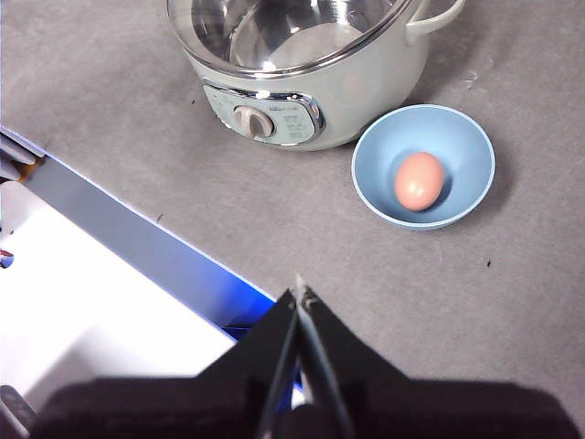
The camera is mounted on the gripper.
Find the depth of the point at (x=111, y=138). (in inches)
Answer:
The point at (x=111, y=138) sits about 20.9 inches away.
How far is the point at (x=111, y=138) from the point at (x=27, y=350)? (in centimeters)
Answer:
Estimated: 26.5 centimeters.
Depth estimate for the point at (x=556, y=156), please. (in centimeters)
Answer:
Close to 39.3 centimeters.
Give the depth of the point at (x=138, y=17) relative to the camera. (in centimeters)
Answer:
Depth: 60.6 centimeters.
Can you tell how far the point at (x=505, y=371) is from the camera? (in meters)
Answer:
Somewhere near 0.336 meters.
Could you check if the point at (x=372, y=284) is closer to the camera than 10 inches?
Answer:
No.
